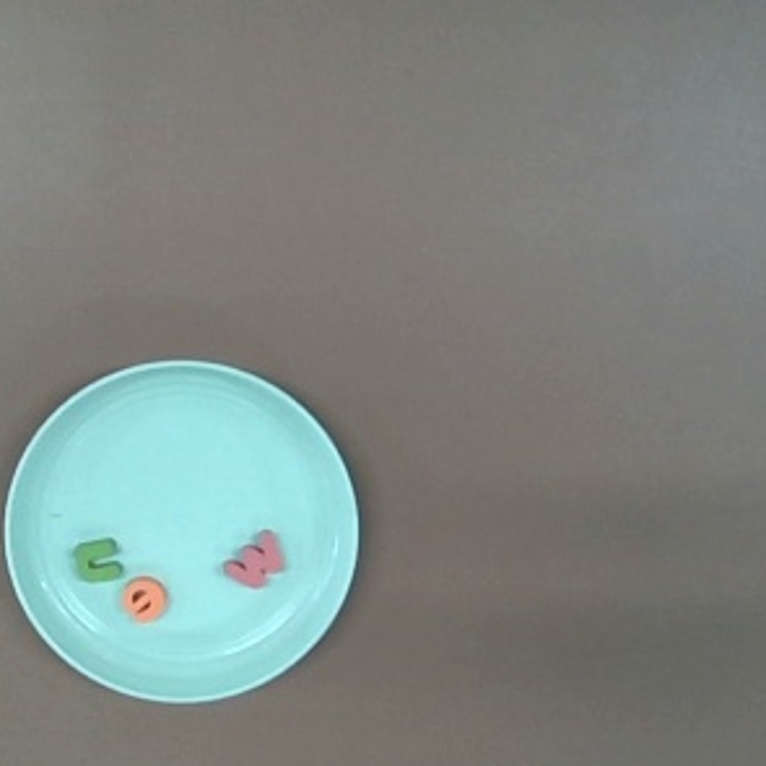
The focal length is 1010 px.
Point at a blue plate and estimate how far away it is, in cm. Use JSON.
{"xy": [177, 458], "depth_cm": 57.8}
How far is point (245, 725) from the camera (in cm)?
61.5
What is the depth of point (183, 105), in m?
0.55
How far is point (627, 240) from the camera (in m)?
0.57
